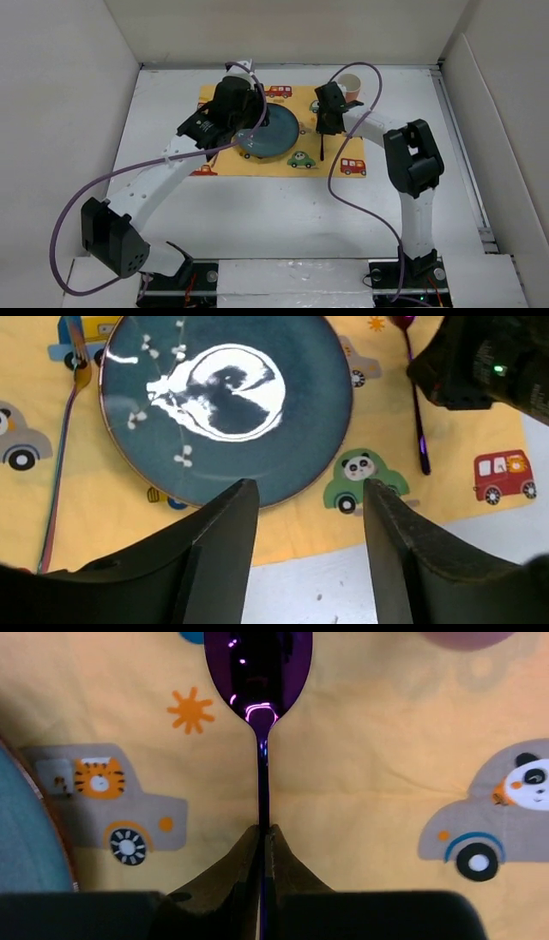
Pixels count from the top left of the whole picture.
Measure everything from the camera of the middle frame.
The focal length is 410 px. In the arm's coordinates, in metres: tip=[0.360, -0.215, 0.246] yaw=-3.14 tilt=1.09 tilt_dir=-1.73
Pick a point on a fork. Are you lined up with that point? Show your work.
Fork: pixel (62, 456)
Going straight down, the gripper lands at: (241, 503)
Offset right in the picture ~ -0.145 m
Offset up in the picture ~ 0.035 m
Picture right, in the arm's axes = (cos(yaw), sin(yaw)) = (cos(-3.14), sin(-3.14)) = (-1.000, -0.002)
Picture up, in the arm's axes = (-sin(yaw), cos(yaw)) = (0.002, -1.000)
Move = offset right * picture right + offset up * picture up = -0.145 * (-1.000, -0.002) + 0.035 * (0.002, -1.000) = (0.145, -0.035) m
Goal = tip + move = (0.360, -0.215) + (0.145, -0.035) = (0.505, -0.250) m
Distance to move = sqrt(0.145**2 + (-0.035)**2) = 0.149 m
Lined up (within 0.02 m)? 0.149 >= 0.02, so no
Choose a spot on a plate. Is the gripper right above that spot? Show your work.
Plate: pixel (226, 388)
Going straight down, the gripper lands at: (241, 503)
Offset right in the picture ~ -0.018 m
Offset up in the picture ~ 0.102 m
Picture right, in the arm's axes = (cos(yaw), sin(yaw)) = (cos(-3.14), sin(-3.14)) = (-1.000, -0.002)
Picture up, in the arm's axes = (-sin(yaw), cos(yaw)) = (0.002, -1.000)
Move = offset right * picture right + offset up * picture up = -0.018 * (-1.000, -0.002) + 0.102 * (0.002, -1.000) = (0.018, -0.102) m
Goal = tip + move = (0.360, -0.215) + (0.018, -0.102) = (0.378, -0.317) m
Distance to move = sqrt(0.018**2 + (-0.102)**2) = 0.104 m
Lined up (within 0.02 m)? 0.104 >= 0.02, so no
